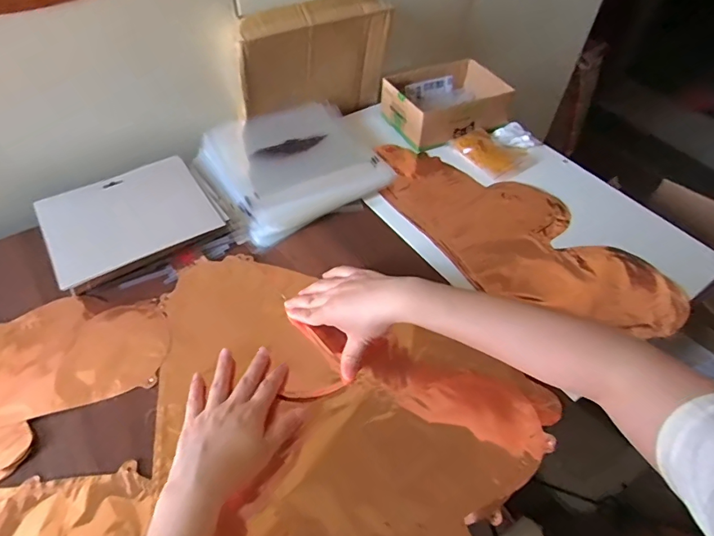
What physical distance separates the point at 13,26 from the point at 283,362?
0.483 m

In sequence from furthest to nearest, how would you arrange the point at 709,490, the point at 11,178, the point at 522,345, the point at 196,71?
the point at 196,71
the point at 11,178
the point at 522,345
the point at 709,490

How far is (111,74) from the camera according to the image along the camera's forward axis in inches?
23.46

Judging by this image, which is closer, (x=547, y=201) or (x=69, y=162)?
(x=69, y=162)

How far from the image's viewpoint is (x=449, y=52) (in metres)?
1.007

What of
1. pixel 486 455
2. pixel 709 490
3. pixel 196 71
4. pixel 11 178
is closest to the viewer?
pixel 709 490

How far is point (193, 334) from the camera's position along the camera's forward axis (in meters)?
0.509

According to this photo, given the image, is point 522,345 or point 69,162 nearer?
point 522,345

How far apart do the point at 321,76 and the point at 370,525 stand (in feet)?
2.074

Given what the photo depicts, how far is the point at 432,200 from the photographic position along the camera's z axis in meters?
0.699

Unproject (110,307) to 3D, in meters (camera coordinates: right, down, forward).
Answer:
(-0.293, 0.047, 0.535)

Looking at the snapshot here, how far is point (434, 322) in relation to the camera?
1.402ft

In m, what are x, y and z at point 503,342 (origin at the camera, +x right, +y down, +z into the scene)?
(0.131, 0.066, 0.403)

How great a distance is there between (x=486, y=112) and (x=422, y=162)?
5.93 inches

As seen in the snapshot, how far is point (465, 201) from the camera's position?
2.291 feet

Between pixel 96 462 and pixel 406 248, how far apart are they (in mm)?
421

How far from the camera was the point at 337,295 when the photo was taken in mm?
480

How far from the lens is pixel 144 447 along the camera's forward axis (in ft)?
1.406

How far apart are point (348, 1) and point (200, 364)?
55.0cm

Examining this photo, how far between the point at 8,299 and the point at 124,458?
0.263 meters

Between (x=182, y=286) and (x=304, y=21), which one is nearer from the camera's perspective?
(x=182, y=286)

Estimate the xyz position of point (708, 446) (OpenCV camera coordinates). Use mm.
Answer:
(226, 115, 290)

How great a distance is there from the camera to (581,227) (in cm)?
78.5
